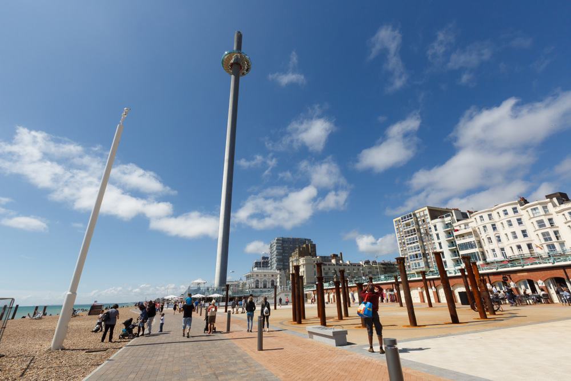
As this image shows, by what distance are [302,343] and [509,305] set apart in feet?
73.9

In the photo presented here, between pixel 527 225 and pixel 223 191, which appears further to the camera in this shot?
pixel 223 191

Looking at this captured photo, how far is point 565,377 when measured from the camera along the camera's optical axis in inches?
188

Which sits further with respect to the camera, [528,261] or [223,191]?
[223,191]

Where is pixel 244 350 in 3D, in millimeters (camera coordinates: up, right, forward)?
(-5913, -1510, 9258)

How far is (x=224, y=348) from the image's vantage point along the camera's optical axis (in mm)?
9797

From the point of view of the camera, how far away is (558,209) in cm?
4606

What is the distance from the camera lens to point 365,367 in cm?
630

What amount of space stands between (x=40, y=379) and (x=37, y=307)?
5723 cm

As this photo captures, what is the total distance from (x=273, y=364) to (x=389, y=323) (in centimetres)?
1017

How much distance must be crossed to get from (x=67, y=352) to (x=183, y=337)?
4627 mm

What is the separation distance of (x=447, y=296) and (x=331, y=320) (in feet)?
29.6

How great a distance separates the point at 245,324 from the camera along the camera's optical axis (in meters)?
19.1

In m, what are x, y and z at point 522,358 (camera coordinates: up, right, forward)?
(-4.09, 5.78, 6.10)

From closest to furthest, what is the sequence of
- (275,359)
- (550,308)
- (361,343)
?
1. (275,359)
2. (361,343)
3. (550,308)

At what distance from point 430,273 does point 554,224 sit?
32038mm

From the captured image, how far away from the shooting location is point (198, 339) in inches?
486

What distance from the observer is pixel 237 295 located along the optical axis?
72.7 m

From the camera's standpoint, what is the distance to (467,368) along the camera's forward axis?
562 cm

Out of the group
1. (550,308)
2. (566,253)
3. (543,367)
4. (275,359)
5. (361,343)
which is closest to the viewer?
(543,367)

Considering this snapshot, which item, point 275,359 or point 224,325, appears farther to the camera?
point 224,325

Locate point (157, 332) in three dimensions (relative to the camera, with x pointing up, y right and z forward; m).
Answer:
(-8.89, -8.01, 15.72)

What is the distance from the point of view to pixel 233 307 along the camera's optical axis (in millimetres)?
36781
